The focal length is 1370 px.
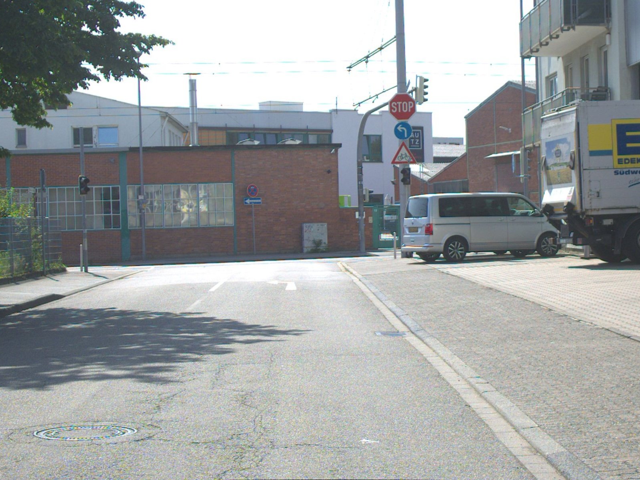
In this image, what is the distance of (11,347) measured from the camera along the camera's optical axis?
17142mm

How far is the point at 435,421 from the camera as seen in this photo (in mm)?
10117

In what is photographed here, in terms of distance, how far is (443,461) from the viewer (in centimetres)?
852

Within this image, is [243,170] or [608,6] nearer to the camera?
[608,6]

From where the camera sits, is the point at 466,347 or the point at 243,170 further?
the point at 243,170

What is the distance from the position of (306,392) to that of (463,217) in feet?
89.6

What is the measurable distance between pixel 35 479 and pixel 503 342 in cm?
857

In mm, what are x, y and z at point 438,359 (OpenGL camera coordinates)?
(1261, -1266, -14585)

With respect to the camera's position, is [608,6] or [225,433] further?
[608,6]

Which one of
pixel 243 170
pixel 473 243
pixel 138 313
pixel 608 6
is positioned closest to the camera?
pixel 138 313

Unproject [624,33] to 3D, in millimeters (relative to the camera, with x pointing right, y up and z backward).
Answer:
(7775, 5246, -34946)

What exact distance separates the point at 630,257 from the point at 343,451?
2449 cm

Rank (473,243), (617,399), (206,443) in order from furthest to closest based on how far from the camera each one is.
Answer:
(473,243)
(617,399)
(206,443)

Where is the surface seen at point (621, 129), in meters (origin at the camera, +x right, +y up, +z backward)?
(6.61, 2.40, -30.05)

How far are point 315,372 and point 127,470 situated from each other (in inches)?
210

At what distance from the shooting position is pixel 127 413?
1054cm

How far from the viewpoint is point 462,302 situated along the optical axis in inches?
894

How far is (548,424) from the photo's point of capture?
31.9 feet

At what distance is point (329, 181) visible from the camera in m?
64.5

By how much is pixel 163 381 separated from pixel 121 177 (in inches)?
1988

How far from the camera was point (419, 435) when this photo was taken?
376 inches

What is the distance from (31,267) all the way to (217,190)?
2793 centimetres

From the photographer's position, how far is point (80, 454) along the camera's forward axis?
8799 millimetres
